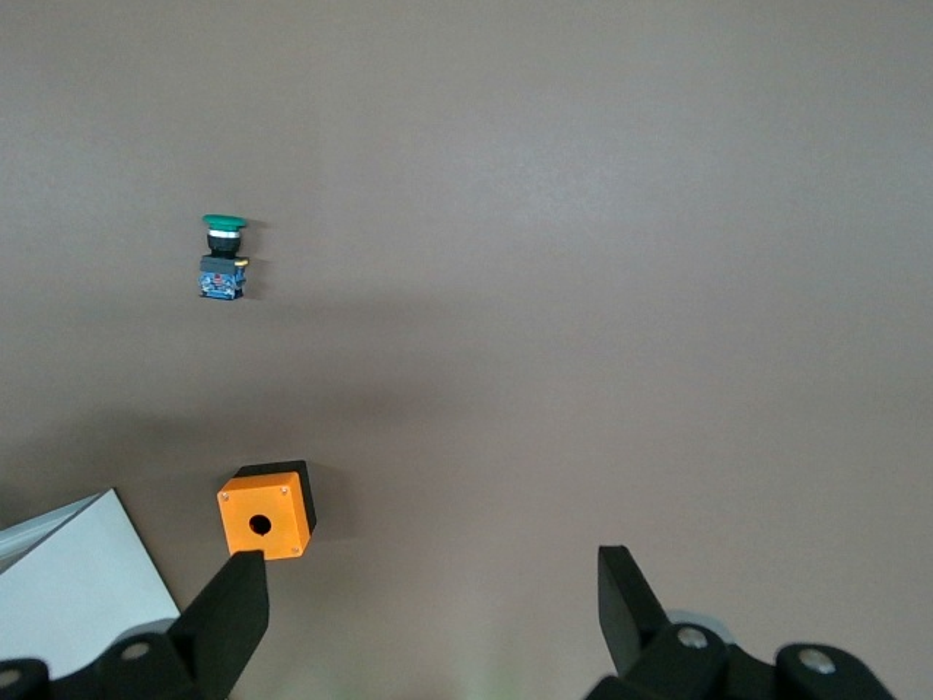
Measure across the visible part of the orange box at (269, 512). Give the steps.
Real size ≈ 8.9 cm
Opposite edges: (221, 519), (312, 506)
Apparent size = √((312 − 221)² + (519 − 506)²) = 92 px
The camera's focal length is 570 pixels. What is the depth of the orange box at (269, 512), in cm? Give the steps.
Depth = focal length × real size / apparent size = 570 × 8.9 / 92 = 55.1 cm
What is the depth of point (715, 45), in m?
0.53
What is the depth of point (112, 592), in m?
0.55
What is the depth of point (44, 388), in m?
0.58
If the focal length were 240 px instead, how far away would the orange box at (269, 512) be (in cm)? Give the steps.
Depth = focal length × real size / apparent size = 240 × 8.9 / 92 = 23.2 cm
